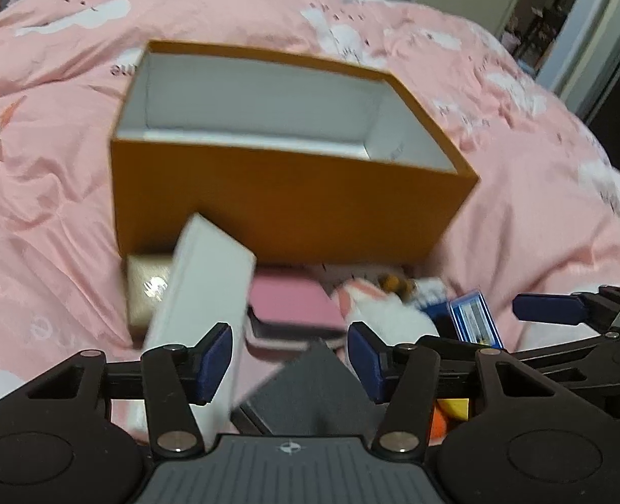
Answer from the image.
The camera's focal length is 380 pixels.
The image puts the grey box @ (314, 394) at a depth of 22.1 cm.
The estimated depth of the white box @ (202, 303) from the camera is 23.3 cm.
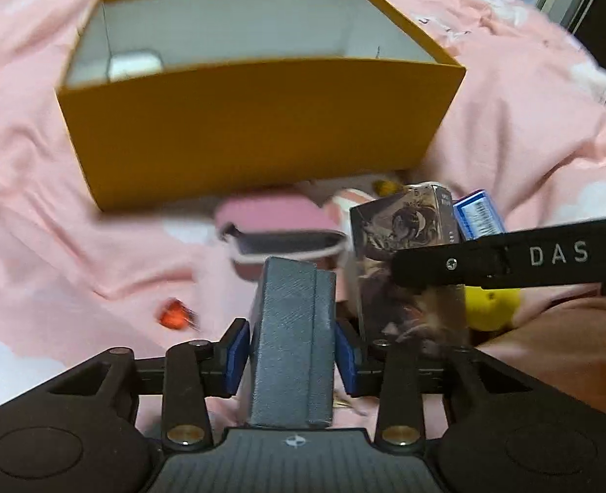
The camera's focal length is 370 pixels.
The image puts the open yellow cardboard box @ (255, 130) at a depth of 24.5 cm.
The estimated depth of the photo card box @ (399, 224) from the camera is 18.6 cm.
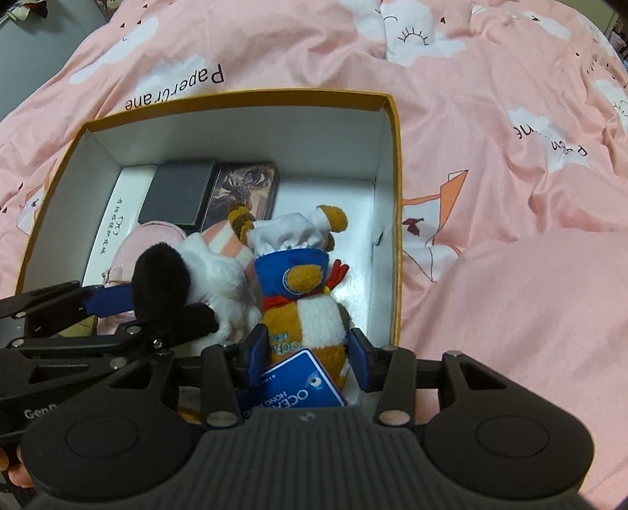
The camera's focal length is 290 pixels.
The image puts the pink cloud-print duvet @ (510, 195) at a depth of 23.7 cm.
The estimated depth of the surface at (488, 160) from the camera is 24.0 cm.
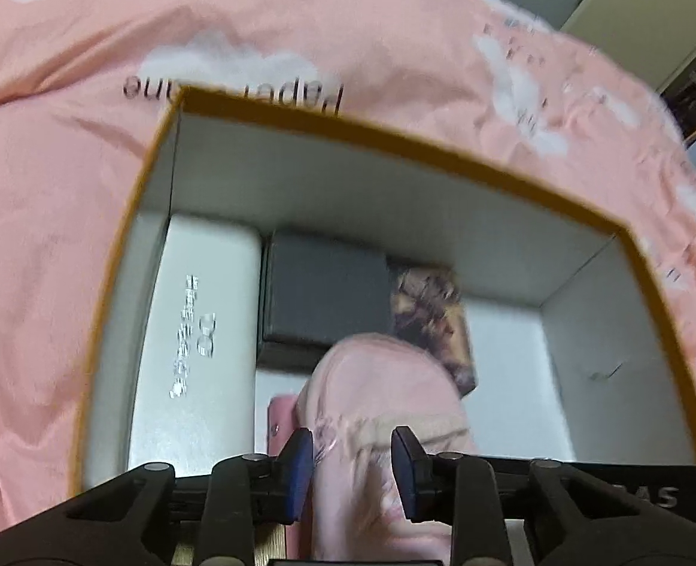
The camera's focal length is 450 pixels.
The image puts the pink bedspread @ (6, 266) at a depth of 18.3 cm.
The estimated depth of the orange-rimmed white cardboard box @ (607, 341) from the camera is 27.7 cm.
